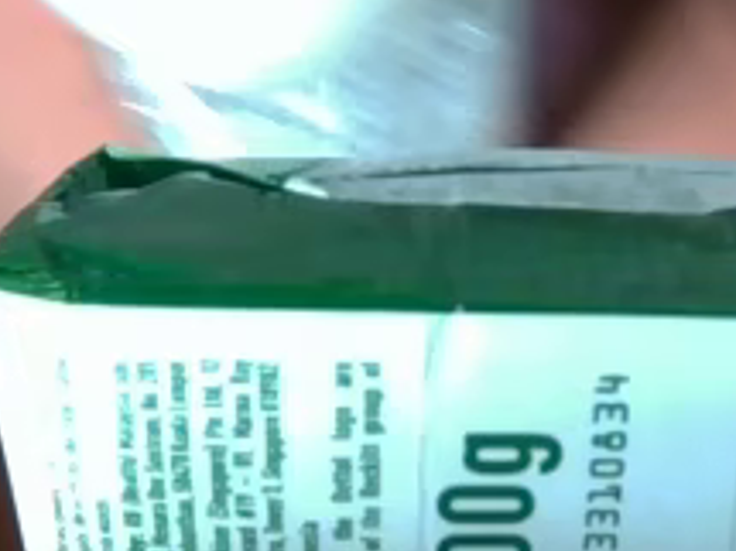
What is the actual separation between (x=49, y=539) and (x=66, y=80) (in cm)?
18.3

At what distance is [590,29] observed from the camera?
8.08 inches

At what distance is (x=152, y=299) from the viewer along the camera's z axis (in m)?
0.054

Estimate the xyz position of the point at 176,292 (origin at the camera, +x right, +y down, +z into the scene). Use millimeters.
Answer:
(-9, 1, 54)

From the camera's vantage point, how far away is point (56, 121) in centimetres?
23.0

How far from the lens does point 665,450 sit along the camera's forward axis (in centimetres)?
5.4

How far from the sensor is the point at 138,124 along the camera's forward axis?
22.6cm

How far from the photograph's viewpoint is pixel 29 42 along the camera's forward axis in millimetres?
230

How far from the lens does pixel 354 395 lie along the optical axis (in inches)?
2.12

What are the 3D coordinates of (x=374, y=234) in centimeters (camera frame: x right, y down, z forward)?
(0.1, -0.2, 6.0)

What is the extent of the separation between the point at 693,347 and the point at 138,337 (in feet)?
0.087

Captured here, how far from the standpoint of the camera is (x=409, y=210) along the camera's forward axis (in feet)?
0.209

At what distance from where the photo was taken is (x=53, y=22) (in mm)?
229

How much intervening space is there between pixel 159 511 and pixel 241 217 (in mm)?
17

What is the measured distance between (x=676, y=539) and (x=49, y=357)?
0.107 feet

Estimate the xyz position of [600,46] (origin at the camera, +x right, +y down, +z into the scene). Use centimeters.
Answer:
(4.3, -4.1, 20.5)
